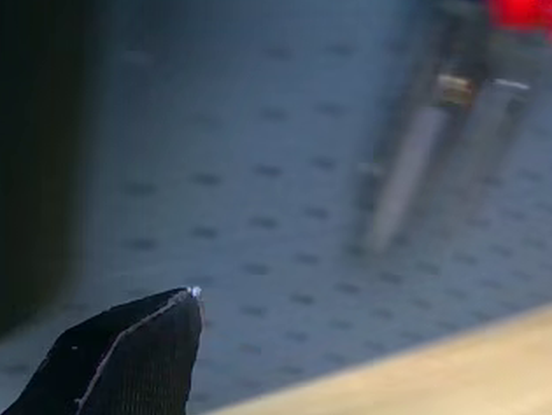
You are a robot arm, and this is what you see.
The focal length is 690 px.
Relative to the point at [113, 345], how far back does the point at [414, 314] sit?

Approximately 11.0 inches

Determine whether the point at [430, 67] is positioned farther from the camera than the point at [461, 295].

No

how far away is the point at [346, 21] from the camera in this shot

Approximately 9.6 inches

